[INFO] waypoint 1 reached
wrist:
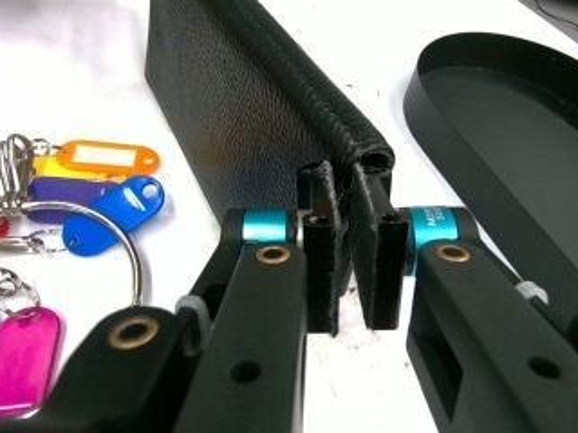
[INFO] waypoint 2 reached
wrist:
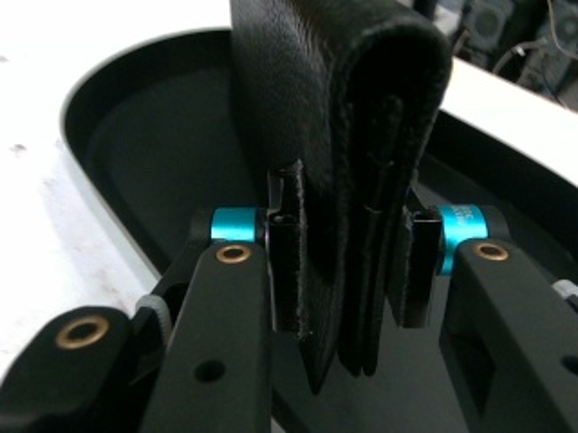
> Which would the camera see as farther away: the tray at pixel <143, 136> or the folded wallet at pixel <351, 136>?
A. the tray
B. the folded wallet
A
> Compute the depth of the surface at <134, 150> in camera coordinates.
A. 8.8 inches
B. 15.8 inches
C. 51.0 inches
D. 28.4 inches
A
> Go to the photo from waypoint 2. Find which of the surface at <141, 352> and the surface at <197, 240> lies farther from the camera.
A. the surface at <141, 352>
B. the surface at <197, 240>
B
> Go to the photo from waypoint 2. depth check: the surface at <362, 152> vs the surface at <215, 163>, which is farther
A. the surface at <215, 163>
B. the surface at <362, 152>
A
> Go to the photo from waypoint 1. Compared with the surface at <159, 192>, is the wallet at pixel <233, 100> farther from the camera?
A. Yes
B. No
B
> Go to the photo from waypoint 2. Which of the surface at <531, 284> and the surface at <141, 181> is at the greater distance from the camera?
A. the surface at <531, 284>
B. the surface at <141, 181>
B
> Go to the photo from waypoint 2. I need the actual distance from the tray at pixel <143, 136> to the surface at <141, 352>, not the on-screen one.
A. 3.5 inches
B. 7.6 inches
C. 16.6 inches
B
